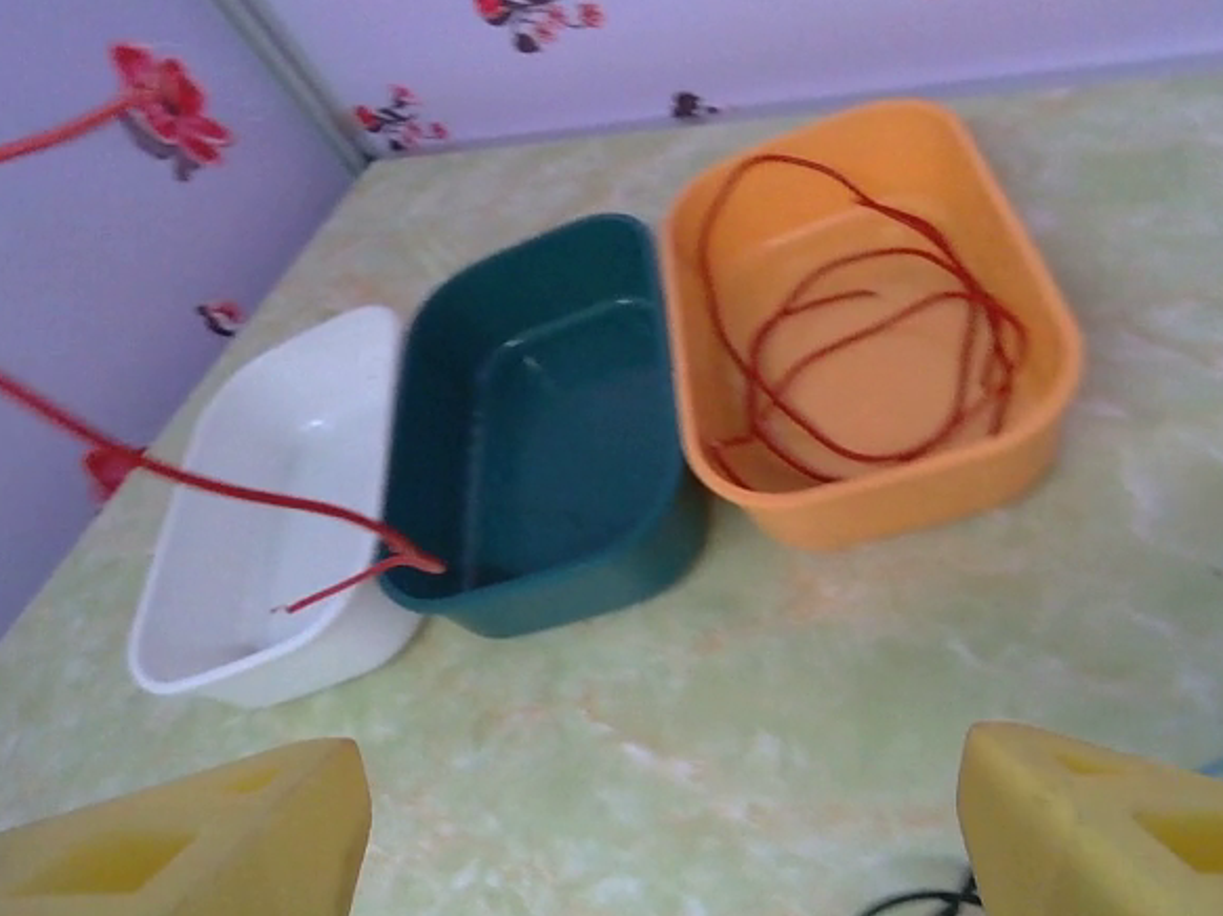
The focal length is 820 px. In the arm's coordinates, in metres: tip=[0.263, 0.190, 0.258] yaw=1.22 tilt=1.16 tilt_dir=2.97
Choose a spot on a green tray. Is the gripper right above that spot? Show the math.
Green tray: at (599, 566)
Spot straight below the gripper: below the image
Gap right in the image ≈ -0.100 m
Gap up in the image ≈ 0.153 m
Image right, in the arm's axes = (cos(yaw), sin(yaw)) = (cos(1.22), sin(1.22)) = (0.344, 0.939)
Image up, in the arm's axes = (-sin(yaw), cos(yaw)) = (-0.939, 0.344)
Move = gap right * image right + gap up * image up = -0.100 * (0.344, 0.939) + 0.153 * (-0.939, 0.344) = (-0.178, -0.041) m
Goal = tip + move = (0.263, 0.190) + (-0.178, -0.041) = (0.085, 0.149) m
Distance to move = sqrt((-0.178)^2 + (-0.041)^2) = 0.183 m
Lined up (within 0.02 m)? 0.183 >= 0.02, so no
